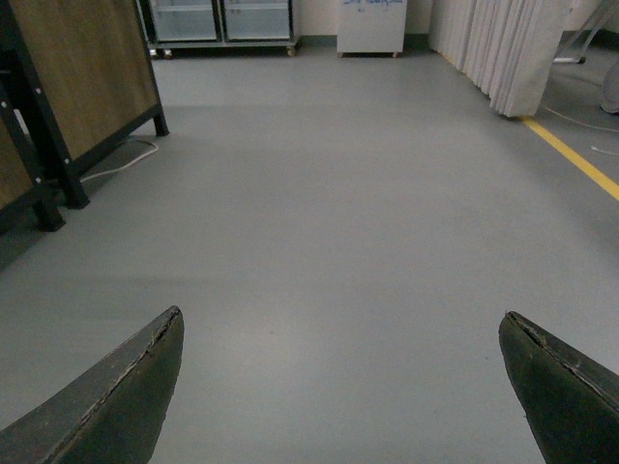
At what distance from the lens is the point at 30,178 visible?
1063 millimetres

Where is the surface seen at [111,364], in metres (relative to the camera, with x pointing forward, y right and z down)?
(0.075, -0.039, 0.025)

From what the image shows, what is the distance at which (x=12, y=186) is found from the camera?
100.7cm

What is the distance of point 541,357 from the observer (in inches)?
3.27

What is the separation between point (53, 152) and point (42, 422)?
4.431ft

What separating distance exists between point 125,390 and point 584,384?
87mm

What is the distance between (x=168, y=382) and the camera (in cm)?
8.9

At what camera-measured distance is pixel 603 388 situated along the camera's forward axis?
0.07 meters

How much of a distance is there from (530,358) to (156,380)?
0.275 feet

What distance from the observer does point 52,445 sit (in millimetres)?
58

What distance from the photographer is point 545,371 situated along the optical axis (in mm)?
82

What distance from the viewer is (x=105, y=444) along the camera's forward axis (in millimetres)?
68

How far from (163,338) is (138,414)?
0.02 m

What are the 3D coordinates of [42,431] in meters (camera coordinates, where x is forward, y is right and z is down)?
(0.060, -0.042, 0.031)

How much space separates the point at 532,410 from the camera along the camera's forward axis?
0.285ft

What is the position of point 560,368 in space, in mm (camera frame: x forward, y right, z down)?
(78, 51, 27)
